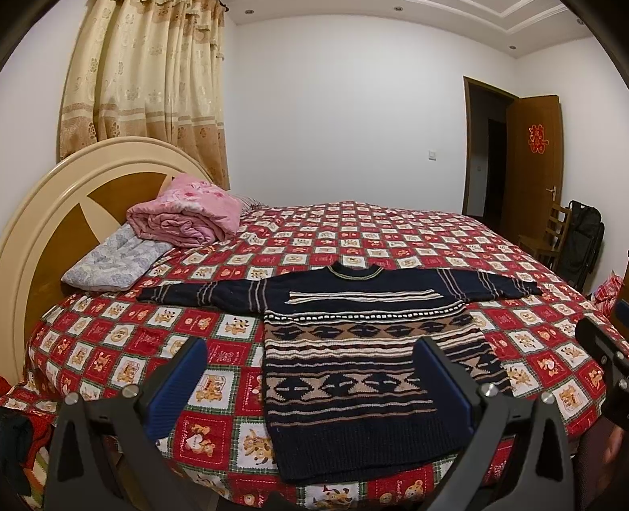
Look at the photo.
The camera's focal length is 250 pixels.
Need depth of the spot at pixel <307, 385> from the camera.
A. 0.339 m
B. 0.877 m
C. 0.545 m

A.

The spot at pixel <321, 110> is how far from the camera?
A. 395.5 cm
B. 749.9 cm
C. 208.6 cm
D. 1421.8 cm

C.

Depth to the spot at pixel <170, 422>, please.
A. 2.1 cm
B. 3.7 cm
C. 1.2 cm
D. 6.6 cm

D.

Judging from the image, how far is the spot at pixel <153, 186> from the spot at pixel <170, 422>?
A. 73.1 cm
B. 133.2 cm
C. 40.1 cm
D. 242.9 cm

B.

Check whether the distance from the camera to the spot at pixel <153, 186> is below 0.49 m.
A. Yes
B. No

B.

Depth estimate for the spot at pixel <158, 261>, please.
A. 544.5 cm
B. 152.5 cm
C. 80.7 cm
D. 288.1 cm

C.

